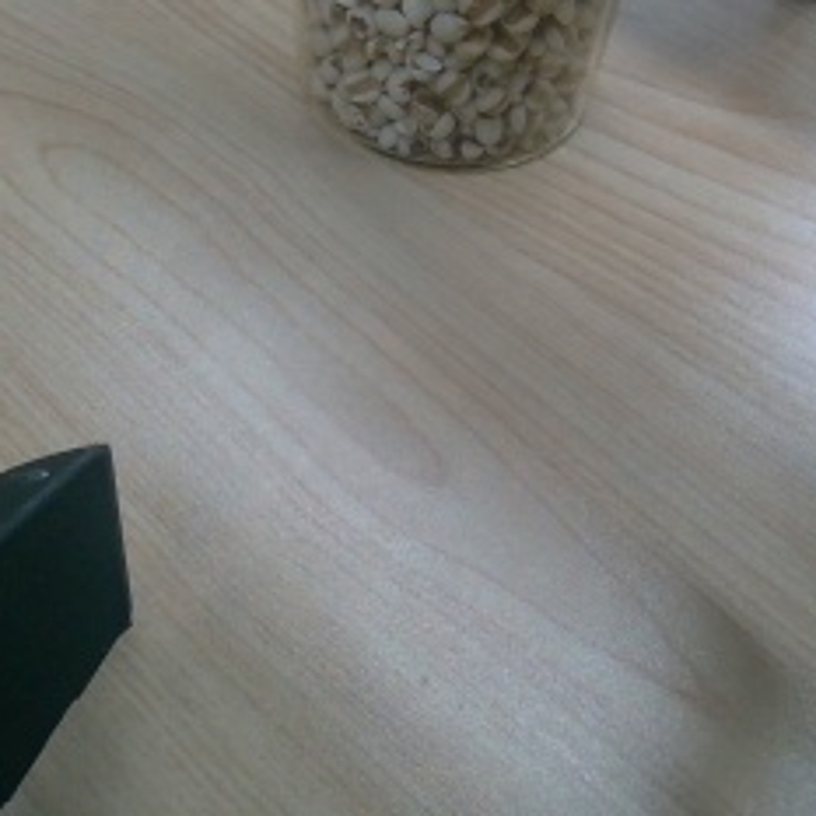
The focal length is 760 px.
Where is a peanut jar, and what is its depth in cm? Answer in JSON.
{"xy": [460, 68], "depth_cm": 13.9}
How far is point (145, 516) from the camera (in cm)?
11.3
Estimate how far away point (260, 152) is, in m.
0.16
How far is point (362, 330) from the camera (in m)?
0.14
